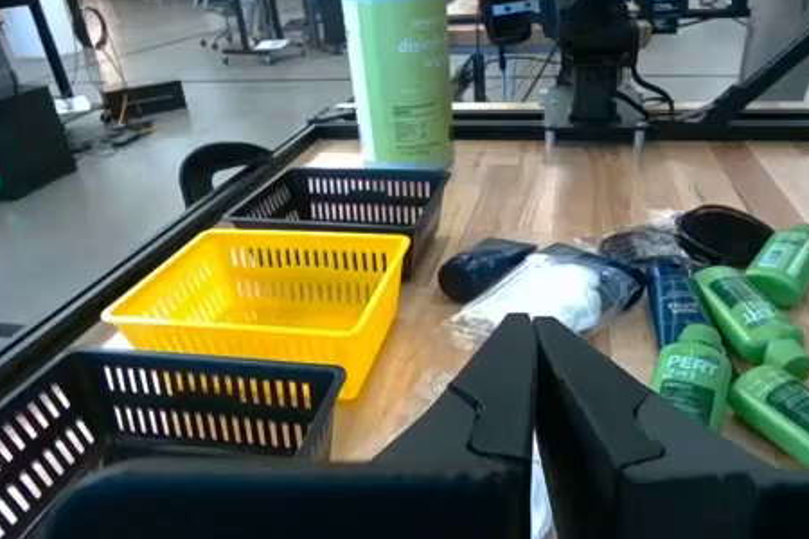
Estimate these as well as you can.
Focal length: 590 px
Q1. Measured from the camera's view, what's the offset of the bright green plastic bottle at (694, 369) from the yellow bin at (263, 293) in left/right, up/down and forward/back?
A1. Right: 26.8 cm, down: 3.1 cm and back: 11.8 cm.

Q2. The black slotted bin at (110, 406) stays where it is. Does the bright green plastic bottle need to be moved left or right to reach it?
A2. Left.

